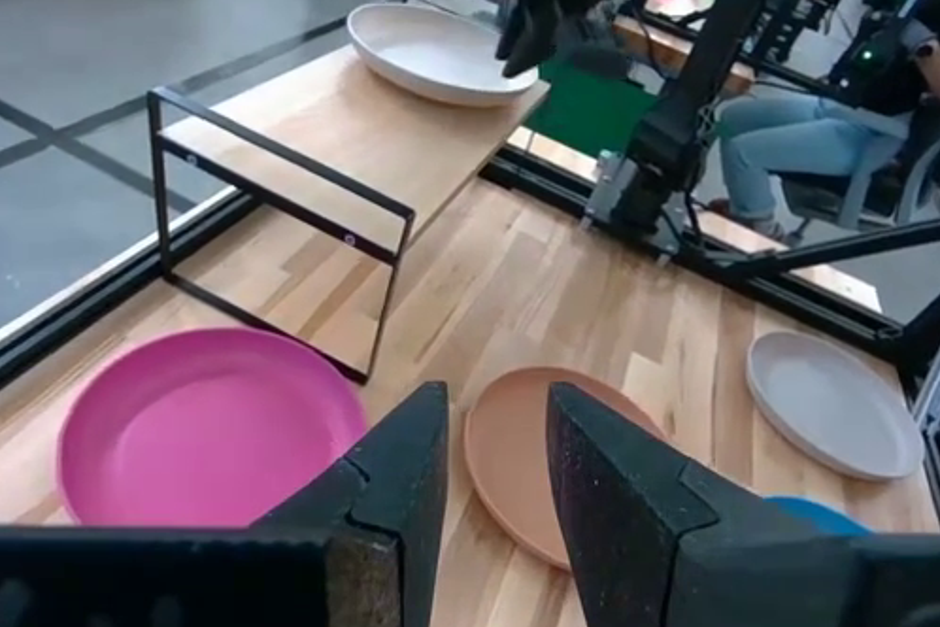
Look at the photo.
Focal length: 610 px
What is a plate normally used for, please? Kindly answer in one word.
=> Eating
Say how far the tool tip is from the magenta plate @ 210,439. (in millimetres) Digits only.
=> 376
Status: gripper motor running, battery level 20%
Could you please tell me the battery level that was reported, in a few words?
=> The battery is at 20%.
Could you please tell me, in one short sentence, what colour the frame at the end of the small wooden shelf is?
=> The frame of the shelf is black.
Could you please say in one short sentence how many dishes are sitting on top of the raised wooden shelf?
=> There is one dish on top of the raised shelf.
